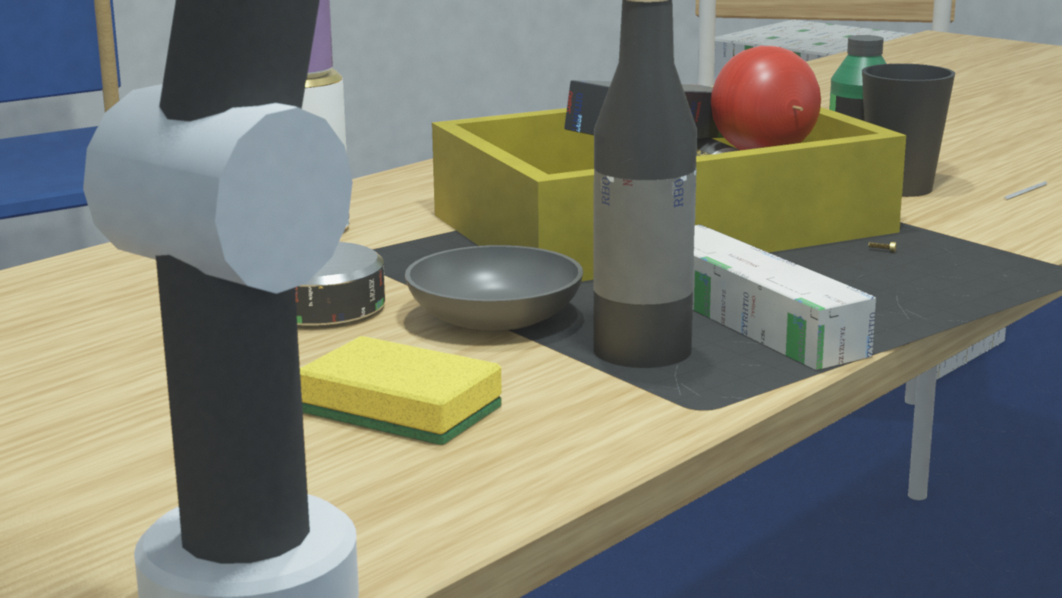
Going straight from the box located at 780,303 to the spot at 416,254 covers 31.4 cm.
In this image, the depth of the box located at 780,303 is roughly 94.9 cm.
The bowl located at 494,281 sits 106.1 cm from the camera.
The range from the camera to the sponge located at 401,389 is 84.4 cm.
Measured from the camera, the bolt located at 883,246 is 114.8 cm away.
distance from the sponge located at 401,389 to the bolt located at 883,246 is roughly 45.4 cm
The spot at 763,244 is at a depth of 114.8 cm.
